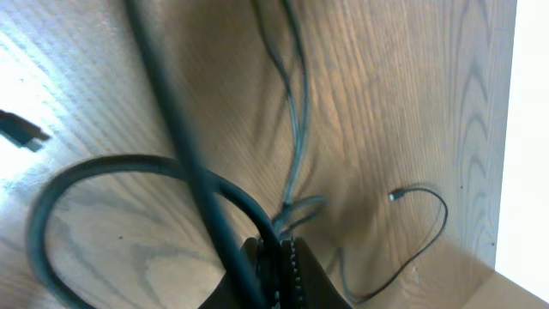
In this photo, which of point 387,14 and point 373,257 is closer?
point 387,14

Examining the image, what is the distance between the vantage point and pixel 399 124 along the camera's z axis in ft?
1.192

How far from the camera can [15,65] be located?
161mm

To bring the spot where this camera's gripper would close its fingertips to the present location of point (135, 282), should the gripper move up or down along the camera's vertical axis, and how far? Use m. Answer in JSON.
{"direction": "down", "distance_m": 0.086}

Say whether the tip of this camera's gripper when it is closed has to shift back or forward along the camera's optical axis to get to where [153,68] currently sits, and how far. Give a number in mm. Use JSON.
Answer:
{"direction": "forward", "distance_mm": 101}

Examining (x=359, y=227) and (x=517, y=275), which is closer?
(x=359, y=227)

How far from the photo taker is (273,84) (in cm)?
24.9

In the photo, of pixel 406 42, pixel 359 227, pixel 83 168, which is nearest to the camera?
pixel 83 168

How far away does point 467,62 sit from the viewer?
0.387 metres

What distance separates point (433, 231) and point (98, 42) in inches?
24.54

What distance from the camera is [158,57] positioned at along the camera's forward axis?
7.69 inches

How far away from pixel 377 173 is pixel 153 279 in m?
0.297

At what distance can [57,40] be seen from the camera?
16.5cm

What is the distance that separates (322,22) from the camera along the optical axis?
0.249m

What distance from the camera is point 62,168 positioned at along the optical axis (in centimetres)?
19.2

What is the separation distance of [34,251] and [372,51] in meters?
0.345

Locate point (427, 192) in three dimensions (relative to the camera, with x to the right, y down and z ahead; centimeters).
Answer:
(26.2, 6.5, 48.1)

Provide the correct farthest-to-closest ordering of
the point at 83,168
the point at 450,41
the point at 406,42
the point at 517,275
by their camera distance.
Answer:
the point at 517,275 > the point at 450,41 > the point at 406,42 > the point at 83,168

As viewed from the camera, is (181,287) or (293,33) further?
(181,287)

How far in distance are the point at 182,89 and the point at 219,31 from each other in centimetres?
5.2

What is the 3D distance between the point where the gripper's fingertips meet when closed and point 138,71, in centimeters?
16.4

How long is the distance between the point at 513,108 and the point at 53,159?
2.230ft

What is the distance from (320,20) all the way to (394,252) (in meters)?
0.432

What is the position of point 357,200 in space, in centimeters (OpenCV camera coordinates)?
(11.1, 6.2, 38.4)

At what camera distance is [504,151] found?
589mm

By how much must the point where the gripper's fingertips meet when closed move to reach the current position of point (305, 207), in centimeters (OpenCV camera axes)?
(3.6, 2.9, 24.0)

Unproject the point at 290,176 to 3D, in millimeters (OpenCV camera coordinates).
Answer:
(15, 23, 303)
